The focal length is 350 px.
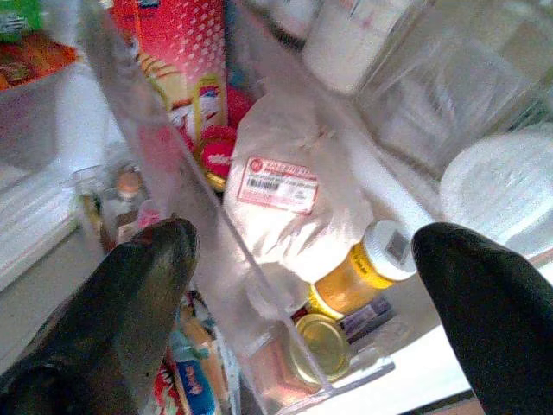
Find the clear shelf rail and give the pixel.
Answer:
(199, 225)

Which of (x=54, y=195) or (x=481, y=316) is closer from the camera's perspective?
(x=481, y=316)

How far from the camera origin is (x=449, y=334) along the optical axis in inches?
3.24

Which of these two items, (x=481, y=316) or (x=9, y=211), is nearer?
(x=481, y=316)

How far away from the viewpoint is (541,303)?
0.197 ft

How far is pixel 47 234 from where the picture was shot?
661mm

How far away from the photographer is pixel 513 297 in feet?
0.211

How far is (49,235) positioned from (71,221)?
0.181 ft

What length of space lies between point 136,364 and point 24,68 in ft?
2.003

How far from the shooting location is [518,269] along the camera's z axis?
0.068 metres

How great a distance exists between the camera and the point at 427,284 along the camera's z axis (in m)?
0.093

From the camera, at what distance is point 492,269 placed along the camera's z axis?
0.070 metres

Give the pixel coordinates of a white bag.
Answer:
(285, 208)

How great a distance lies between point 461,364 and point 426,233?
0.035 m

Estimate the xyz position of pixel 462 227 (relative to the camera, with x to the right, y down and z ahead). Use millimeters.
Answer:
(50, 7, 93)

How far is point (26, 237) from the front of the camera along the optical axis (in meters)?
0.634

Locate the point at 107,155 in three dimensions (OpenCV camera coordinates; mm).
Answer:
(-339, -94, 689)

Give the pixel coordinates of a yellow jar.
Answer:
[359, 276]

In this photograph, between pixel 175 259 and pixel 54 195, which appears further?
pixel 54 195
